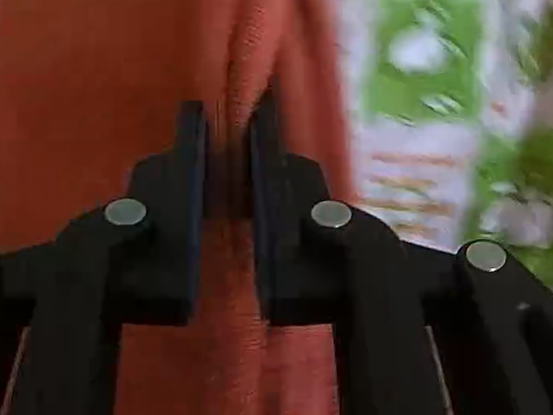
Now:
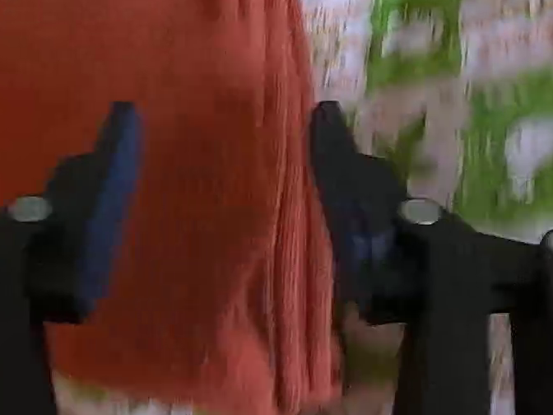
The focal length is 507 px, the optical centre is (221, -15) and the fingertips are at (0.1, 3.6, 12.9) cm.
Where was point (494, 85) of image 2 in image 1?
out of view
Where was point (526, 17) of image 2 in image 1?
out of view
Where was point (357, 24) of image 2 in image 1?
[455, 184]
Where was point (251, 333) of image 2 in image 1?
out of view
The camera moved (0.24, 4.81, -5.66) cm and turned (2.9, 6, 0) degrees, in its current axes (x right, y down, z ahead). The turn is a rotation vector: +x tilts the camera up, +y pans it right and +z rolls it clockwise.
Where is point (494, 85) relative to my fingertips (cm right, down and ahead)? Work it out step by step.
Match in image 1: out of view, so can't triangulate
Depth by eye ≈ 12.9 cm
Right of the camera ≈ 7.9 cm
Down from the camera ≈ 2.9 cm
From the fingertips = (right, down, depth) − fingertips = (7.9, 2.9, 12.9) − (0.1, 3.6, 12.9) = (7.8, -0.7, 0.0) cm
If I closed now, would that point be between the fingertips? no
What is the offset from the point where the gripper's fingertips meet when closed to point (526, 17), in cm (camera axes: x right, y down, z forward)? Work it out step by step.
Match in image 1: out of view, so can't triangulate
Depth by eye ≈ 13.2 cm
Right of the camera ≈ 9.1 cm
Down from the camera ≈ 1.0 cm
From the fingertips = (right, down, depth) − fingertips = (9.1, 1.0, 13.2) − (0.1, 3.6, 12.9) = (9.0, -2.6, 0.3) cm
If I closed now, would that point be between the fingertips? no
